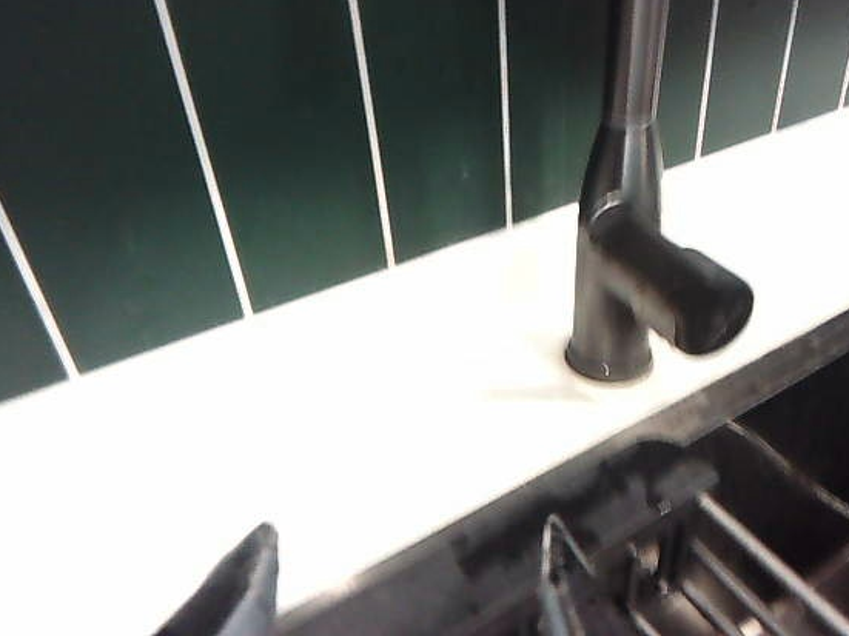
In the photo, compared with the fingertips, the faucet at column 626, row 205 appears higher.
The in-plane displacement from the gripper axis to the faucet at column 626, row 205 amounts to 3.0 inches right and 2.0 inches down.
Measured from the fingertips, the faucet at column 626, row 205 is 9.9 inches away.
